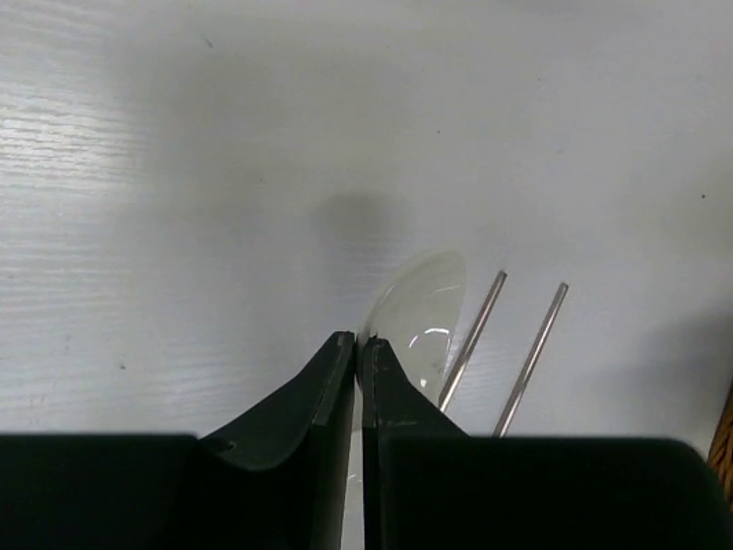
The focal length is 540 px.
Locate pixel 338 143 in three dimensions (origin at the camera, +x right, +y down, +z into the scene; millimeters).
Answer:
(-11, -52, 218)

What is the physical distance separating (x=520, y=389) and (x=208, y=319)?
166mm

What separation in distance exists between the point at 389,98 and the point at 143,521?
8.20 inches

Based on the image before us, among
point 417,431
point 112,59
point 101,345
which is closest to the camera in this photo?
point 417,431

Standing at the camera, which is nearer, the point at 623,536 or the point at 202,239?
the point at 623,536

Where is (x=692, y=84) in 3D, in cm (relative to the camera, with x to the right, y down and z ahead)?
(16.7, -9.8, 27.3)

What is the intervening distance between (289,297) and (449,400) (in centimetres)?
10.0

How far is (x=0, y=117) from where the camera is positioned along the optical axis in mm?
177

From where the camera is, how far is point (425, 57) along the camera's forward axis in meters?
0.221

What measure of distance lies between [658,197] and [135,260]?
257 mm

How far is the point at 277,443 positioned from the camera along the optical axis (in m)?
0.076

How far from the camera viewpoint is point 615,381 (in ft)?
1.014

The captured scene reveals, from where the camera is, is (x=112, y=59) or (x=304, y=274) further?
(x=304, y=274)

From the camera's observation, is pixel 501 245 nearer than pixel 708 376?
Yes

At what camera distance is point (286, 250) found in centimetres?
22.1

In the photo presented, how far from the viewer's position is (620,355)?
12.01 inches

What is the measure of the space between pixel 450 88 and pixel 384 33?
0.036 metres

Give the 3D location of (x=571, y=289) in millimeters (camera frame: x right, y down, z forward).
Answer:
(107, 8, 279)

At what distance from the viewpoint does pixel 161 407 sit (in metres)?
0.220

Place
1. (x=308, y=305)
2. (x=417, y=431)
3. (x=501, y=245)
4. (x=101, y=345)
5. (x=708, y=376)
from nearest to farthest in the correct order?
(x=417, y=431)
(x=101, y=345)
(x=308, y=305)
(x=501, y=245)
(x=708, y=376)

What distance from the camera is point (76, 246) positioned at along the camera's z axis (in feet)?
0.637

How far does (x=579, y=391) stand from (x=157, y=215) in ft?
0.782

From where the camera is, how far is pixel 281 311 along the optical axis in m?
0.227
